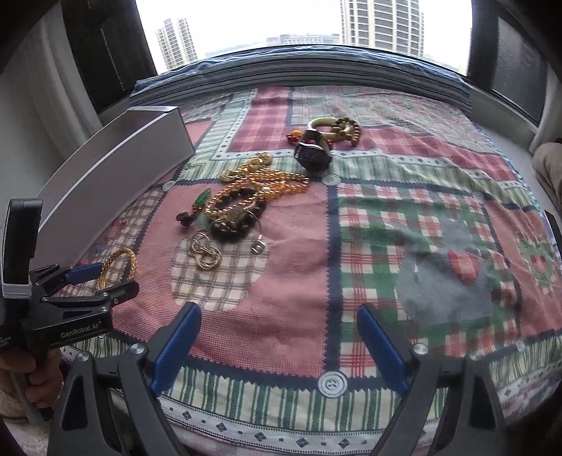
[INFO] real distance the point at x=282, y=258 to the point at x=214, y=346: 10.5 cm
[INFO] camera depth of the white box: 24.4 cm
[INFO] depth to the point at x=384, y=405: 11.3 cm
